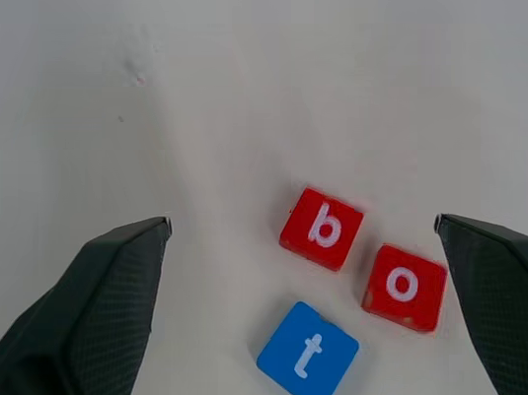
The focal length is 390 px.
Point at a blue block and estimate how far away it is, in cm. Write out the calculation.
Location: (307, 357)
Edge pixels: (274, 331), (340, 379)
Size in pixels = √((340 − 274)² + (379 − 331)²) = 82 px
Physical size ≈ 3.3 cm
Depth = focal length × physical size ÷ size in pixels = 390 × 3.3 ÷ 82 = 15.7 cm
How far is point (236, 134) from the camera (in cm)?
22.4
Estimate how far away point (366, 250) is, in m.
0.190
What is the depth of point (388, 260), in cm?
18.1
